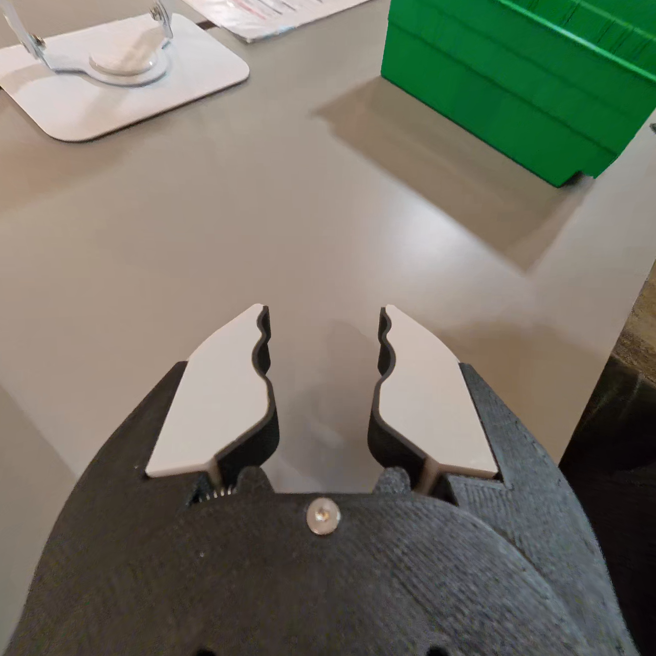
From the camera, how far is the spot at pixel (432, 141)? 32.2 centimetres
Farther one, the spot at pixel (509, 238) or the spot at pixel (216, 345)? The spot at pixel (509, 238)
Pick the farther one: the spot at pixel (311, 14) or the spot at pixel (120, 22). The spot at pixel (311, 14)
please estimate depth for the spot at pixel (329, 431) 18.4 centimetres
Is the spot at pixel (505, 157) less than 20 centimetres from the camera? Write 1 for yes and 0 for no. 0
Find the real distance, not the image one, between the spot at pixel (311, 14) and the spot at pixel (432, 141). 29.2 centimetres
